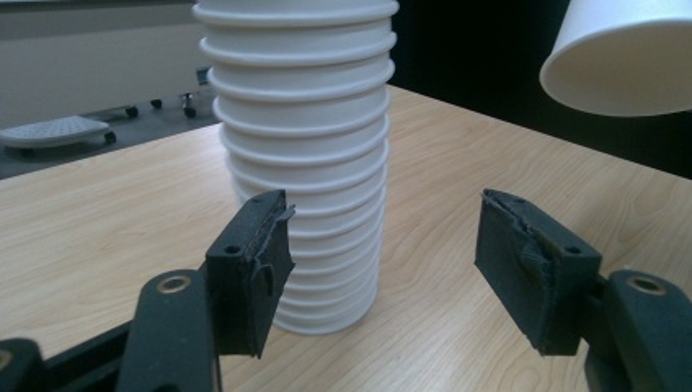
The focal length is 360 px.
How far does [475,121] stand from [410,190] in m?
0.226

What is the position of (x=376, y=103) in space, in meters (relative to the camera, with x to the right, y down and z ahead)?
(0.014, -0.042, 0.162)

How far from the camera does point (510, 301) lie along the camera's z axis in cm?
8.6

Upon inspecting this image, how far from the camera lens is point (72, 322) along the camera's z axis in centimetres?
23.0

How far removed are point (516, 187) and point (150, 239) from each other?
0.357 metres

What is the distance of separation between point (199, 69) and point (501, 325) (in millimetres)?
1500

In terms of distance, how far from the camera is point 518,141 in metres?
0.468

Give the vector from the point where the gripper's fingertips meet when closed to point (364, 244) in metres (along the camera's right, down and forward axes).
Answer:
(0.001, 0.020, 0.087)

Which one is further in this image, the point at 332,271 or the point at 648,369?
the point at 332,271

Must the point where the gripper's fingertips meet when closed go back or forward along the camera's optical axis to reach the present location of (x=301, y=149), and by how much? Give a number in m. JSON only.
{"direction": "forward", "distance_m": 0.040}

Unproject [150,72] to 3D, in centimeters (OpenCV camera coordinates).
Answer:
(-73.2, -46.3, 131.8)

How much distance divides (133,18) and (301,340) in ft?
4.584

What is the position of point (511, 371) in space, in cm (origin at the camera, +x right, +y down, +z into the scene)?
(9.7, 10.3, 20.7)

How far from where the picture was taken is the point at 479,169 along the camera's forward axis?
1.324ft

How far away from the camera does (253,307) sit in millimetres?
74

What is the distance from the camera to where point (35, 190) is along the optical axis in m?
0.356

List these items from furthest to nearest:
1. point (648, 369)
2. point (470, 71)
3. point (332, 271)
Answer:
point (470, 71)
point (332, 271)
point (648, 369)

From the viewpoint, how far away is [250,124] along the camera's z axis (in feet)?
0.499

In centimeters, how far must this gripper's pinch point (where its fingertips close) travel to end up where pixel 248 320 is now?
5.3

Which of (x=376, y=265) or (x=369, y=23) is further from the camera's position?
(x=376, y=265)

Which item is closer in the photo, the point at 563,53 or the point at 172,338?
the point at 172,338

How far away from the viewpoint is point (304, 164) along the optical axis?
0.156m

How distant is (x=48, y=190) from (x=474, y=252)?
41.6 cm

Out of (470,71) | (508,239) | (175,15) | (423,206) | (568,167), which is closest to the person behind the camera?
(508,239)

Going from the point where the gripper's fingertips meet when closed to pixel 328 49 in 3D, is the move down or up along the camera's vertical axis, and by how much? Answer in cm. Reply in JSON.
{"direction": "up", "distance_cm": 6.3}

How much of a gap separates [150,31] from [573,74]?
143.1cm

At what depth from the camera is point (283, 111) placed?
0.477ft
